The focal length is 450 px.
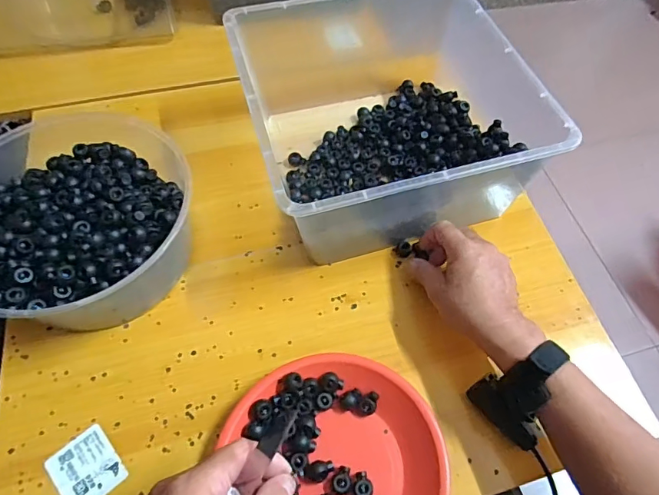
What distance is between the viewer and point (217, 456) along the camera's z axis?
0.991ft

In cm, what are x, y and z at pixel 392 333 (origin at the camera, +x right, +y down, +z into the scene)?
(6.8, 9.1, 47.3)

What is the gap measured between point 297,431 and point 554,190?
0.970 meters

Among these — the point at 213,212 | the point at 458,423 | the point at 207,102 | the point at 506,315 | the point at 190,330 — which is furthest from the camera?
the point at 207,102

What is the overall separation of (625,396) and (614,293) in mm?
696

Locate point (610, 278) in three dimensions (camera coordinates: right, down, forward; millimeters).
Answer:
(666, 73, 1022)

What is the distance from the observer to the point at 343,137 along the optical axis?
0.591 m

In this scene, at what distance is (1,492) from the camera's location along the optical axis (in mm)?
412

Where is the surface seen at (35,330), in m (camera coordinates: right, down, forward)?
(-0.294, 0.084, 0.486)

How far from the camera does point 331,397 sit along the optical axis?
0.430m

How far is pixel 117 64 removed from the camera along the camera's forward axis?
680 mm

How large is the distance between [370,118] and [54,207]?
0.375 meters

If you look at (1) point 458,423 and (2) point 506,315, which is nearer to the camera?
(2) point 506,315

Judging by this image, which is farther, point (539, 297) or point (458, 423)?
point (539, 297)

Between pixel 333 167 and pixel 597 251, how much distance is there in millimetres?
812

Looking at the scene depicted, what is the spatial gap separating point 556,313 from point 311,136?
37.2 cm

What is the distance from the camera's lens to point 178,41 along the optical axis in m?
0.693

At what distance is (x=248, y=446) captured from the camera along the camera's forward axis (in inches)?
12.52

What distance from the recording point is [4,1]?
0.749m

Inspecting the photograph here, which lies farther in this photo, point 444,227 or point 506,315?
point 444,227

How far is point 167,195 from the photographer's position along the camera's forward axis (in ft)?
1.604

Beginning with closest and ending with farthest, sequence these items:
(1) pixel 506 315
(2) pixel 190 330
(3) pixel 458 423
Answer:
(1) pixel 506 315 → (3) pixel 458 423 → (2) pixel 190 330

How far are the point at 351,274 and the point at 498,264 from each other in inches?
6.40
